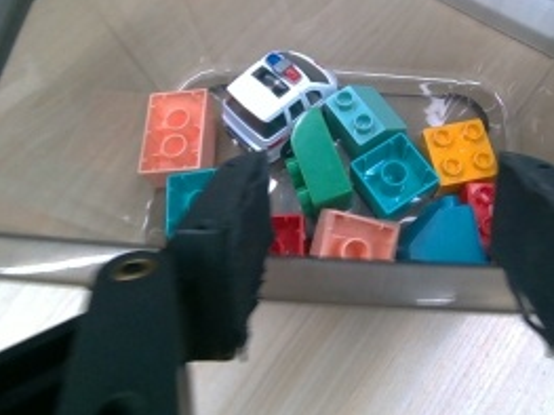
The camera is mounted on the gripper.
What's the overall length of the toy car, in inches? Answer in a sentence. Answer: The length of the toy car is about 2.2 inches.
open gripper how much for the blue brick at x=394, y=178, in inches? Answer in a sentence. Answer: The blue brick at x=394, y=178 is approximately 1.4 inches in width.
For a two-finger grasp, how wide is the orange brick at x=180, y=123, in inches? Answer in a sentence. Answer: The orange brick at x=180, y=123 has a width of 1.4 inches.
Would the toy car make it through a 0.6 inches-wide passage? Answer yes or no. Answer: no
